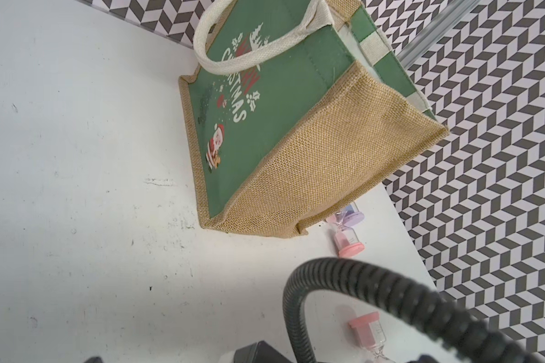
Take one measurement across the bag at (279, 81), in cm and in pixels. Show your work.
Physical span ≈ 30.5 cm
Opposite edges: (189, 145), (370, 18)
Span in pixels = √((370 − 189)² + (145 − 18)²) = 221 px
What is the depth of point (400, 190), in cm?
78.6
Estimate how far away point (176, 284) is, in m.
0.314
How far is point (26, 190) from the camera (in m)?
0.275
